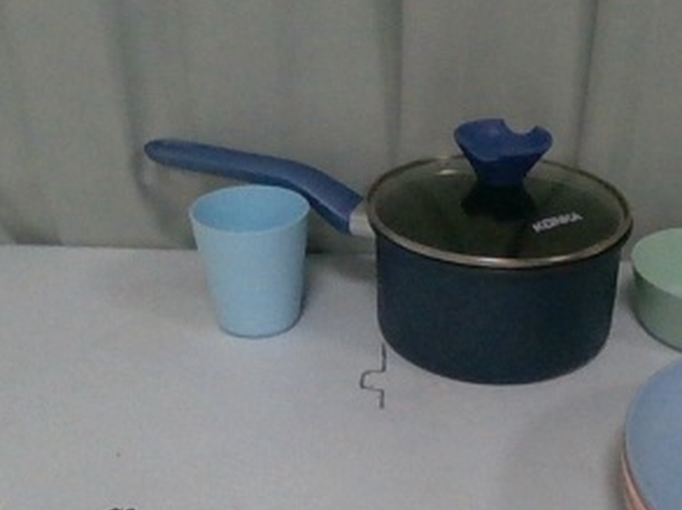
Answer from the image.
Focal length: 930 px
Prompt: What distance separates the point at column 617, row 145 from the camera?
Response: around 64.8 cm

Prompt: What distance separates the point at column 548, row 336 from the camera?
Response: around 55.3 cm

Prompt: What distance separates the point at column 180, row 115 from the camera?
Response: around 67.3 cm

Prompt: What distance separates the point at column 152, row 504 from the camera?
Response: around 48.2 cm

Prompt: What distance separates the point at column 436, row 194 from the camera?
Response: around 59.8 cm

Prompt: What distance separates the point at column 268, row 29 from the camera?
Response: around 63.0 cm

